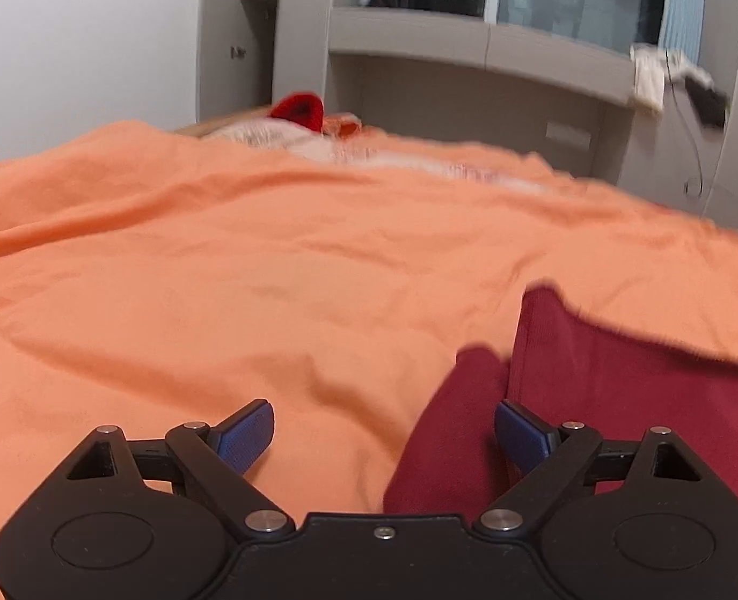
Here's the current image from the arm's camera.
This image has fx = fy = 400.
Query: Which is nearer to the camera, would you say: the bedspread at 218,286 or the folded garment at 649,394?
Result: folded garment
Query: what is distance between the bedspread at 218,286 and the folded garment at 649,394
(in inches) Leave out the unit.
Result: 11.4
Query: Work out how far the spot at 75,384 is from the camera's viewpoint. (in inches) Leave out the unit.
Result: 6.5
